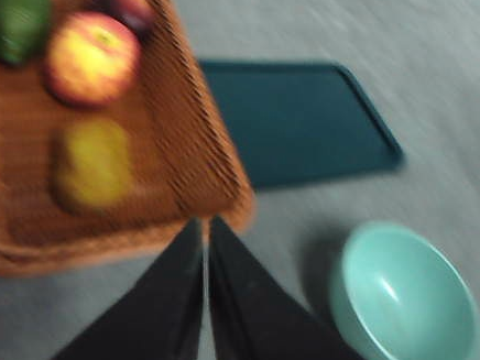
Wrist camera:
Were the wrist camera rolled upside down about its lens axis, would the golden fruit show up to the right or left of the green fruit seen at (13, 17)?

Left

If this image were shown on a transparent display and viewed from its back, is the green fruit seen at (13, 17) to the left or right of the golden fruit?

Right

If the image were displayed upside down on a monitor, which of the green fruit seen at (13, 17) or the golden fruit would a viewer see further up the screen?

The golden fruit

